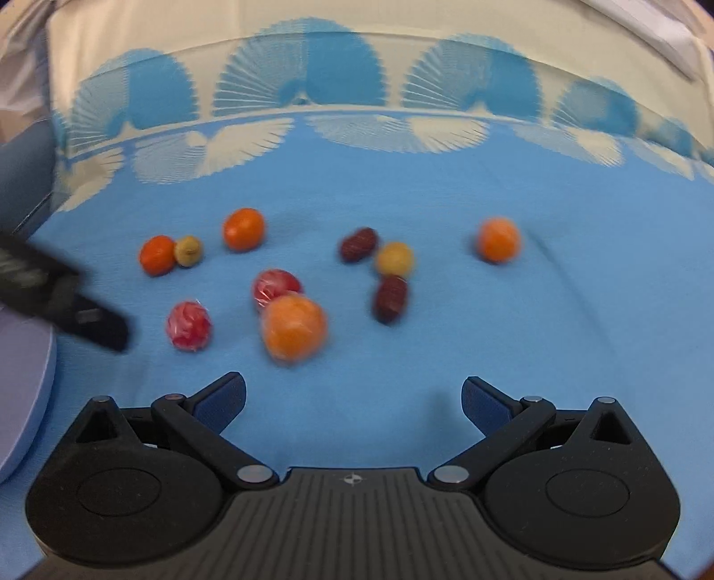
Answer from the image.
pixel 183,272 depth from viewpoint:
261 mm
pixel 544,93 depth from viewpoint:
462 mm
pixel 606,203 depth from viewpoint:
317 mm
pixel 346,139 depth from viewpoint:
422 mm
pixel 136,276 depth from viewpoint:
263 mm
